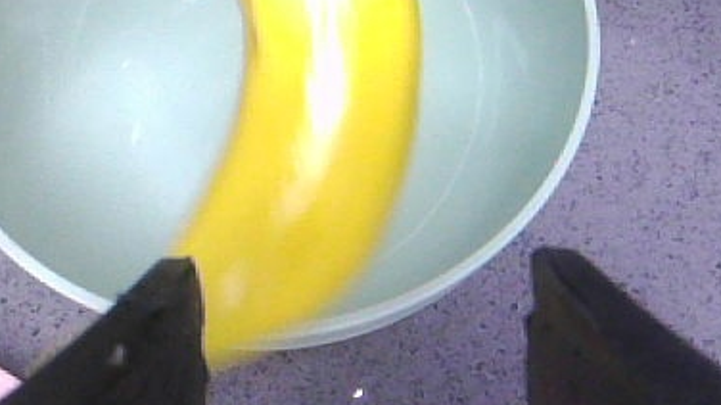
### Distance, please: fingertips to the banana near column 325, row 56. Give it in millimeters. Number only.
64

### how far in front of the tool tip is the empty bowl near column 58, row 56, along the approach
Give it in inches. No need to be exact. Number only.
8

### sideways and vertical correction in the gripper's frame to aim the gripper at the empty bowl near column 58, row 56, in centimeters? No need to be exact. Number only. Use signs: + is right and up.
[-10, -3]

